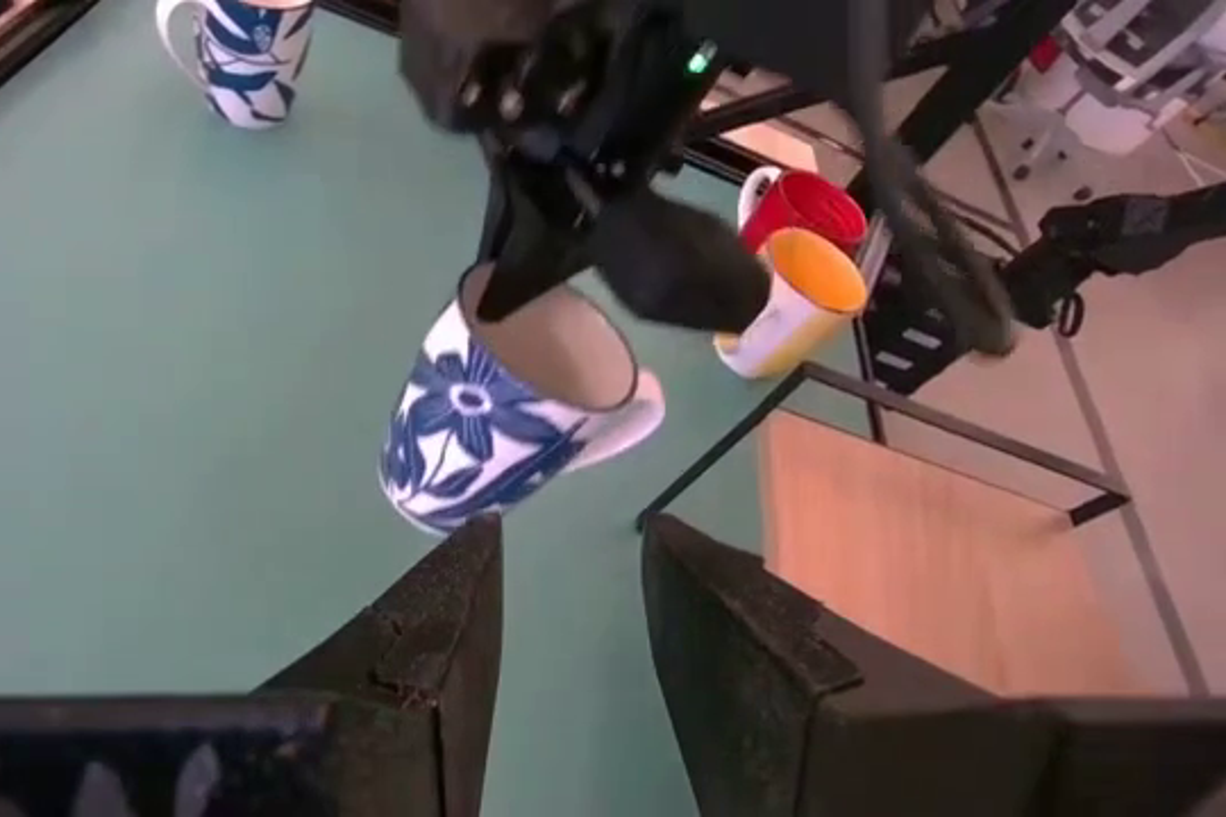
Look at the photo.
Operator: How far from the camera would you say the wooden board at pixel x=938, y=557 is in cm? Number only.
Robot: 35.9
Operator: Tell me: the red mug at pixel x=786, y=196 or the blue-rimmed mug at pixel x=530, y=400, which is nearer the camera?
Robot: blue-rimmed mug
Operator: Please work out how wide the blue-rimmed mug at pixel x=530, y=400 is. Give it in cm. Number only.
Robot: 8.0
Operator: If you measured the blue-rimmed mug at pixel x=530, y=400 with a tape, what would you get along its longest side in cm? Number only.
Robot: 11.3
